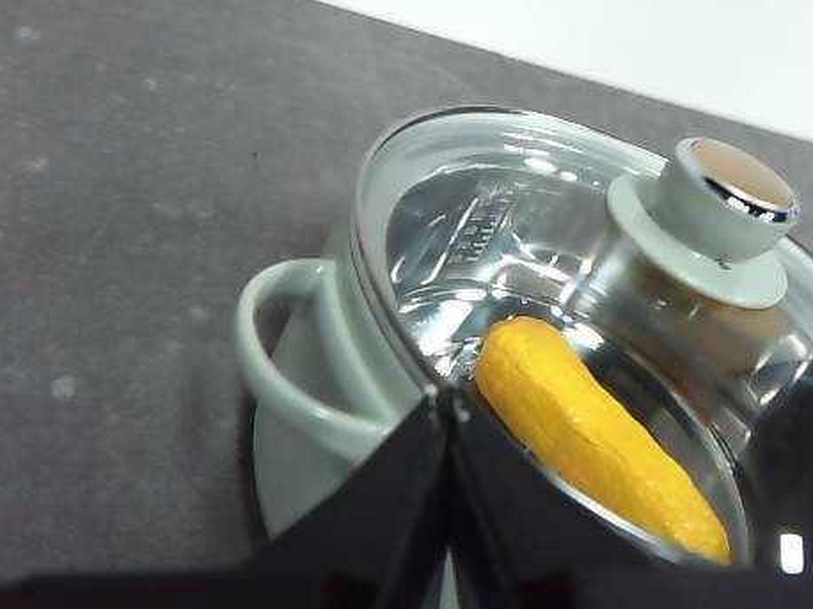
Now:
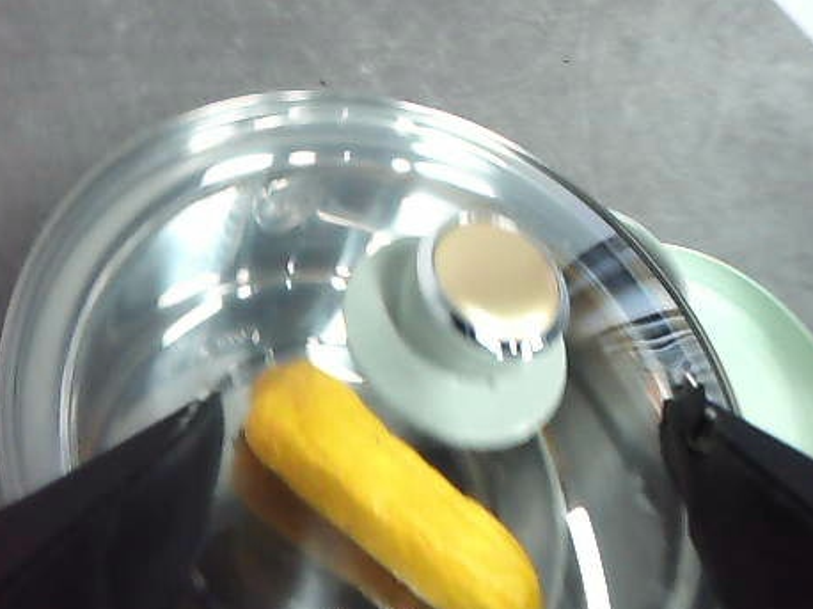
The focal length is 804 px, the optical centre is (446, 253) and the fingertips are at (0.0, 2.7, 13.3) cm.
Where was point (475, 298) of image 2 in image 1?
[725, 179]
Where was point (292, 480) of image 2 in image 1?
[510, 399]
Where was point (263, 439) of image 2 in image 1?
[496, 360]
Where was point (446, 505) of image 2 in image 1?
[645, 446]
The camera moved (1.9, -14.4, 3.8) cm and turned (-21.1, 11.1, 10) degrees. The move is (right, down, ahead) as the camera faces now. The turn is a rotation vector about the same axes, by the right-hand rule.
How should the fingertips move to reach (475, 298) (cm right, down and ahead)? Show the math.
Same point in image 1: (725, 179)
Lens distortion: small
Corrected for the turn = (725, 179) rotated by (21.1, -11.1, -10) degrees = (536, -172)
Parallax in y = -172 − 298 = -470 px
Pixels from centre = -172 − 253 = -425 px
Depth = (focal length × move down − pixels from centre × move ahead) ÷ parallax = (804 × (-14.4) − (-425) × 3.8) ÷ (-470) = (-11577.6 − (-1615)) ÷ (-470) = -9962.6 ÷ (-470) = 21.2 cm
Right of the camera = (x − centre x) × depth ÷ focal length = (475 − 446) × 21.2 ÷ 804 = 0.8 cm
Down from the camera = (y − centre y) × depth ÷ focal length = (298 − 253) × 21.2 ÷ 804 = 1.2 cm
From the fingertips = (right, down, depth) − fingertips = (0.8, 1.2, 21.2) − (0.0, 2.7, 13.3) = (0.8, -1.5, 7.9) cm
Is that point where the fingertips would close? no
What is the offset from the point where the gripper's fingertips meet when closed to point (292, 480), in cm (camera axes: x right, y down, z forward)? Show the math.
Same point in image 1: (510, 399)
Lens distortion: small
Corrected for the turn = (510, 399) rotated by (21.1, -11.1, -10) degrees = (351, 100)
Parallax in y = 100 − 480 = -380 px
Pixels from centre = 100 − 253 = -153 px
Depth = (focal length × move down − pixels from centre × move ahead) ÷ parallax = (804 × (-14.4) − (-153) × 3.8) ÷ (-380) = (-11577.6 − (-581.4)) ÷ (-380) = -10996.2 ÷ (-380) = 28.9 cm
Right of the camera = (x − centre x) × depth ÷ focal length = (292 − 446) × 28.9 ÷ 804 = -5.5 cm
Down from the camera = (y − centre y) × depth ÷ focal length = (480 − 253) × 28.9 ÷ 804 = 8.2 cm
From the fingertips = (right, down, depth) − fingertips = (-5.5, 8.2, 28.9) − (0.0, 2.7, 13.3) = (-5.5, 5.5, 15.6) cm
Is that point where the fingertips would close? no
